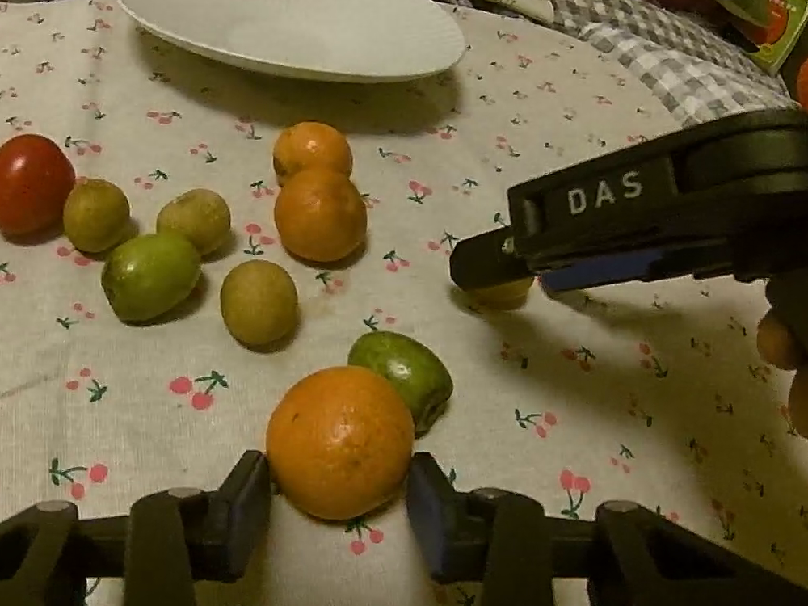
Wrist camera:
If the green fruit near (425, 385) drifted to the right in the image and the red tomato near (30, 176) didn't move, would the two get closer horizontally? No
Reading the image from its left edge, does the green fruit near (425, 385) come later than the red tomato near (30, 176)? Yes
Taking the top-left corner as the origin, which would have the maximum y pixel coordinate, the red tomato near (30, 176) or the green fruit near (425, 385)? The green fruit
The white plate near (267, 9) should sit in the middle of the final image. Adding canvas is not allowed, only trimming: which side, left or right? Right
